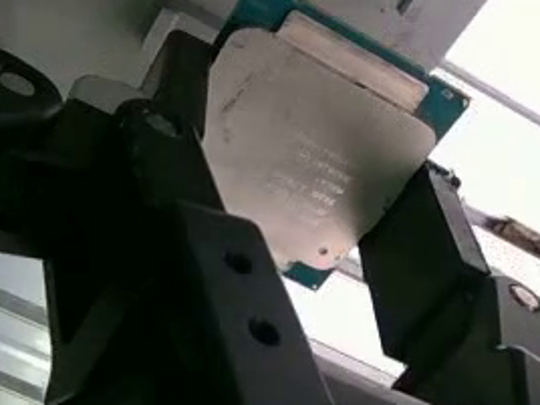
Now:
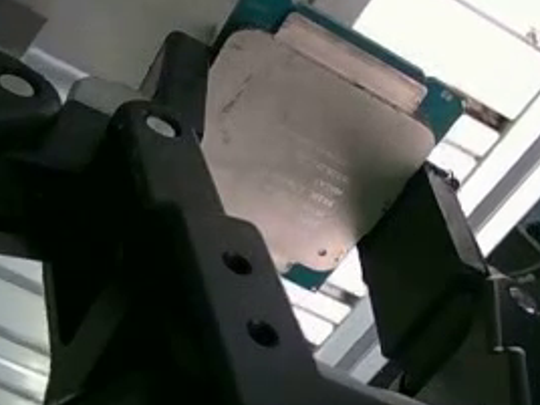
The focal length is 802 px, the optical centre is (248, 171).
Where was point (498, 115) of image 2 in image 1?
out of view
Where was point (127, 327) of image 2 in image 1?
on the gripper
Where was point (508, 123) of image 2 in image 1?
out of view
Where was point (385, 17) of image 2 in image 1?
hidden
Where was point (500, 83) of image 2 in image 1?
out of view
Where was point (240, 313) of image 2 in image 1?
on the gripper
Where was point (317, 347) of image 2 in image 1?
out of view
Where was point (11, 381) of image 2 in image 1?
out of view
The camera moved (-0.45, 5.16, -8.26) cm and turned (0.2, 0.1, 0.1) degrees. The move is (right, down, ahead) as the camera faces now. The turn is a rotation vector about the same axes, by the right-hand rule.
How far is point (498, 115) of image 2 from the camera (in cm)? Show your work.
Same point in image 1: out of view, so can't triangulate
Depth ≈ 35.3 cm
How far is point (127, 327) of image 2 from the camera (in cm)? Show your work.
Same point in image 1: it moves with the camera, so can't triangulate
Depth ≈ 9.1 cm
